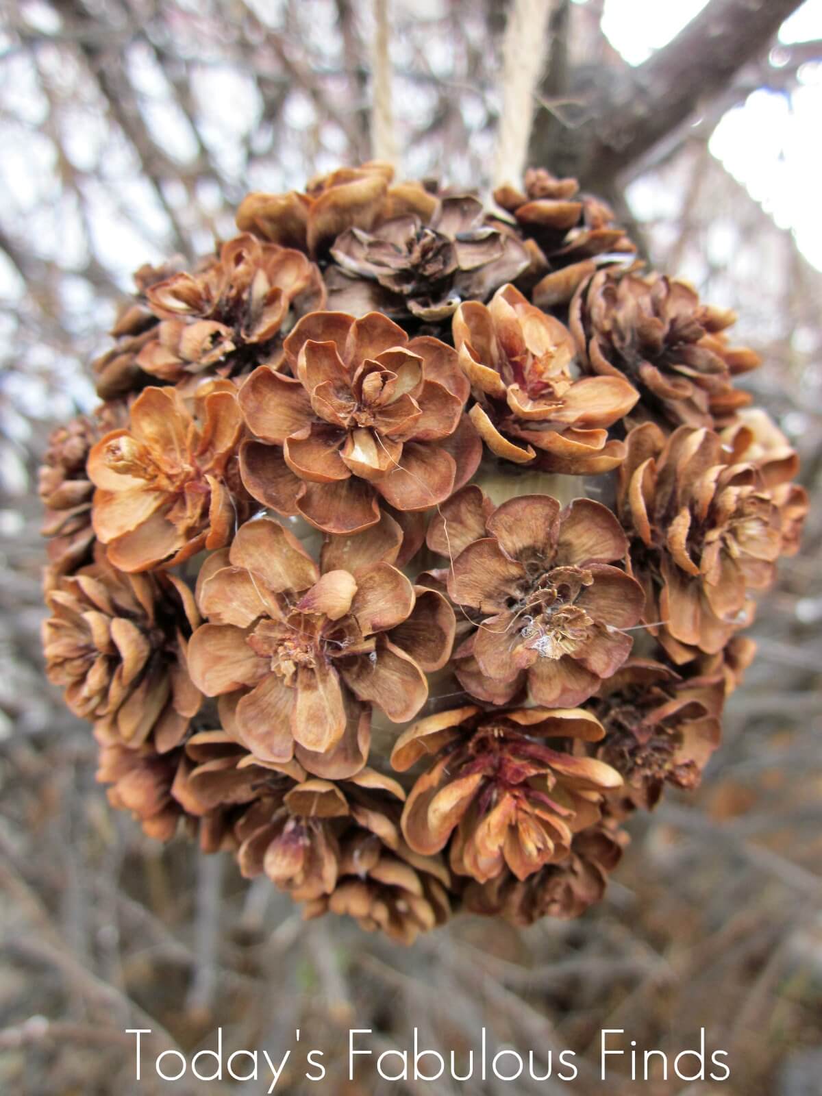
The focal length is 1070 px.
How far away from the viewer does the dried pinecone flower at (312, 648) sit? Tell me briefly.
Approximately 0.109 m.
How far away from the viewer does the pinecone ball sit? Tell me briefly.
Approximately 0.113 m.
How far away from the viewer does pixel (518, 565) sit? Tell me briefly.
Approximately 0.111 m.
